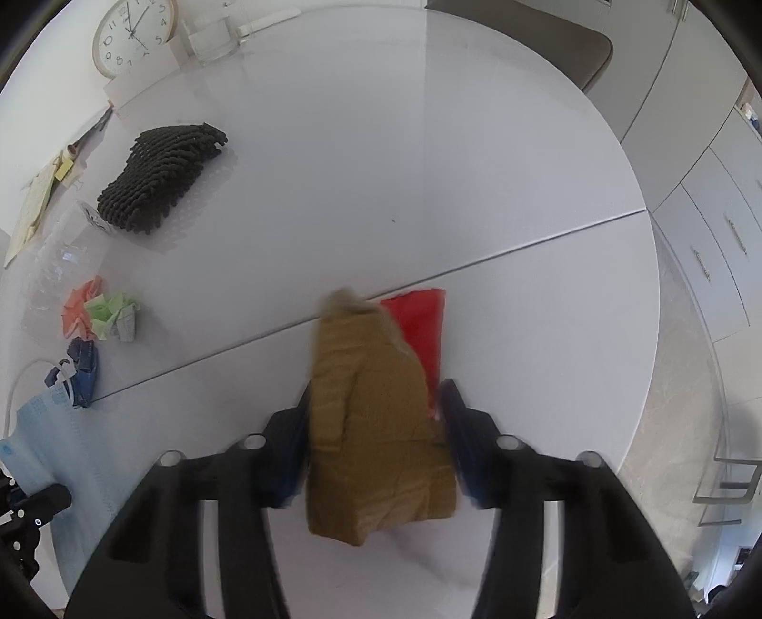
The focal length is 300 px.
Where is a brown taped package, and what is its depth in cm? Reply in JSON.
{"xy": [377, 420], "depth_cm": 8.8}
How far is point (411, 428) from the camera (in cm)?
8.8
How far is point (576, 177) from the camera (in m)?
0.17
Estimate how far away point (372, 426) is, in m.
0.09
